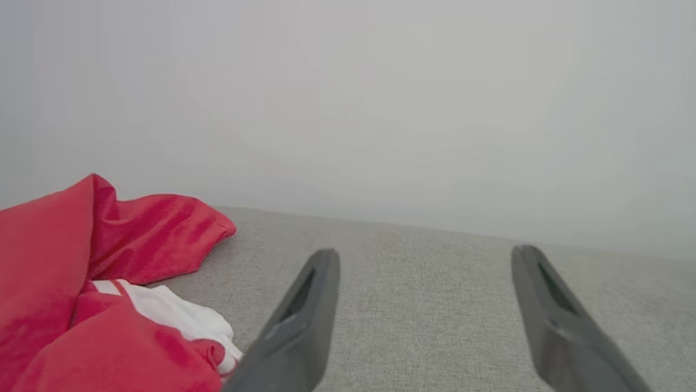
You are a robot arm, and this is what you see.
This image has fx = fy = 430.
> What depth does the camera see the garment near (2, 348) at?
23.2 cm
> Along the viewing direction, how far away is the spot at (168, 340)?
24.3 cm
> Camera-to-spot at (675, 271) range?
39.7 cm
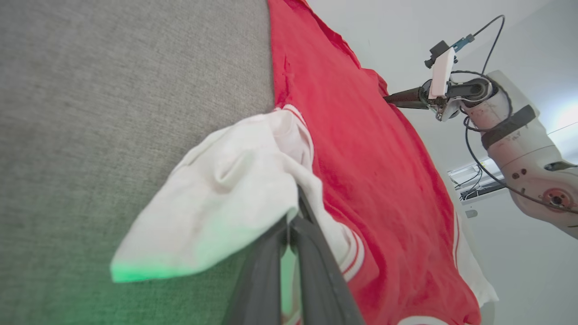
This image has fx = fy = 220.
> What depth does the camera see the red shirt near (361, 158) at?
20.4 cm
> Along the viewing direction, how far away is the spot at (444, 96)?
30.4 cm
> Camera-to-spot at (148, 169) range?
10.1 cm
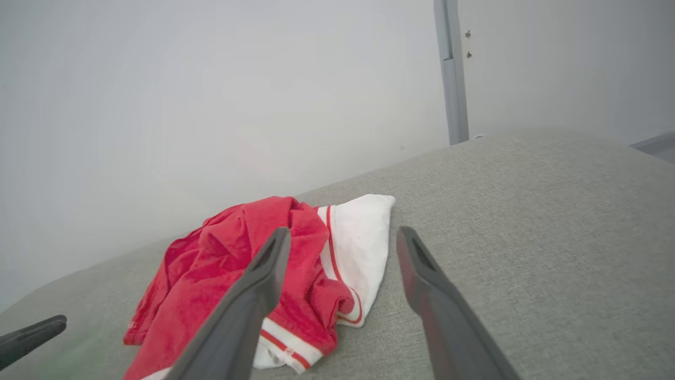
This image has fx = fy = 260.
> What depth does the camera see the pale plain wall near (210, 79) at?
46.7 cm
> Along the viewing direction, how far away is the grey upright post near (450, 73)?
53.5 cm
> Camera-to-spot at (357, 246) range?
21.8 cm
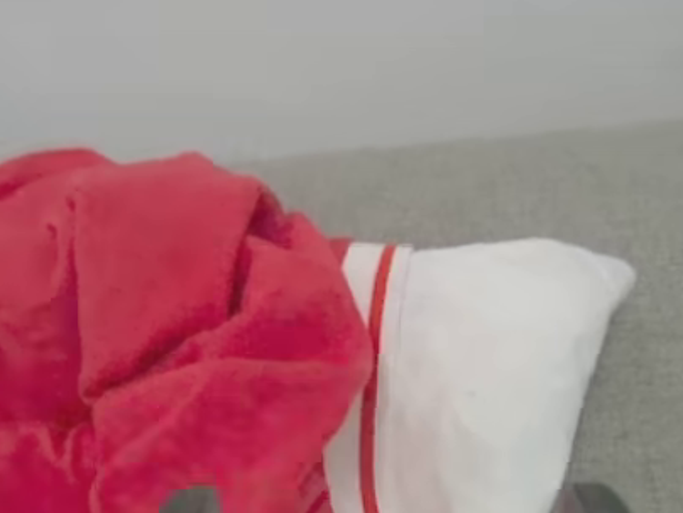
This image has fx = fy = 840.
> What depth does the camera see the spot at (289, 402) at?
17.0 cm
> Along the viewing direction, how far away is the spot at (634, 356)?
23.6 cm
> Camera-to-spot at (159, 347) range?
19.2 cm
